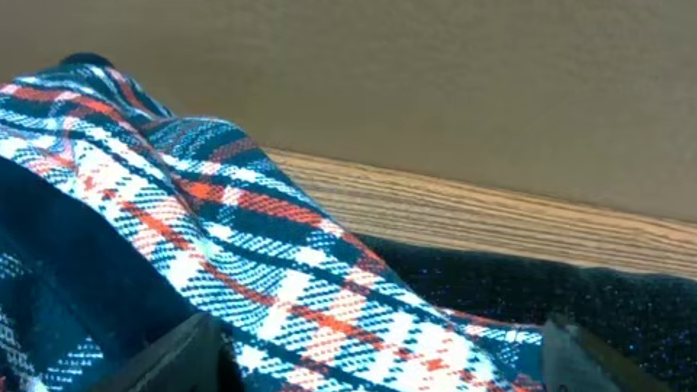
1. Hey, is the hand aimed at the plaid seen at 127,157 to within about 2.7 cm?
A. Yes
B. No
B.
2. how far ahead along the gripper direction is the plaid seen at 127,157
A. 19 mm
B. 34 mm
B.
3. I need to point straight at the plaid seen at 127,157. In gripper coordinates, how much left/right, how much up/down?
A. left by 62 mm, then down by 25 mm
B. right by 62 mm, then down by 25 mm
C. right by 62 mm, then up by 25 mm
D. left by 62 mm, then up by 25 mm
D.
